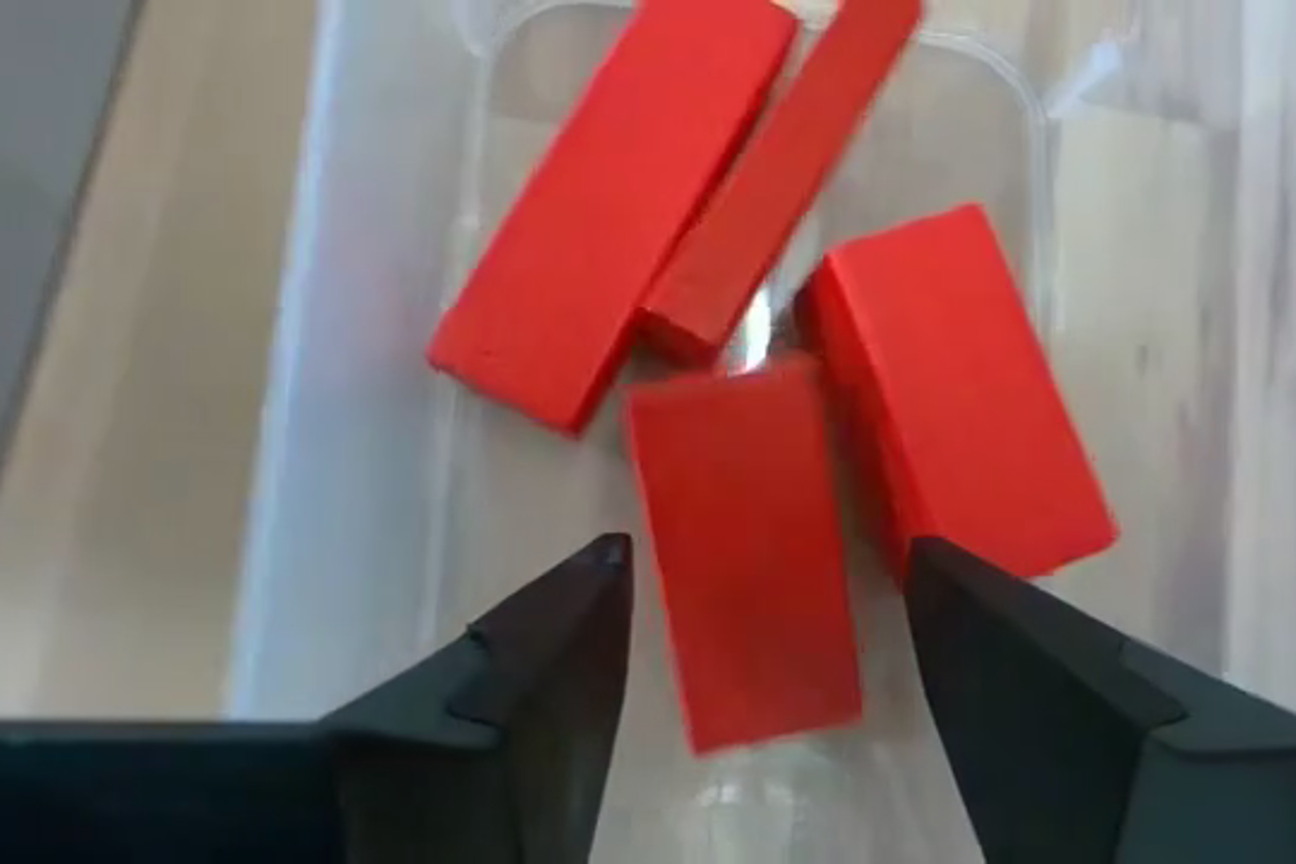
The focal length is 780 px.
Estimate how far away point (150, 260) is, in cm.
14.5
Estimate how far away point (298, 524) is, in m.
0.143
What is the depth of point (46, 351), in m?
0.141
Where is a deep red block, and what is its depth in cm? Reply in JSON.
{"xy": [747, 565], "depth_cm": 11.9}
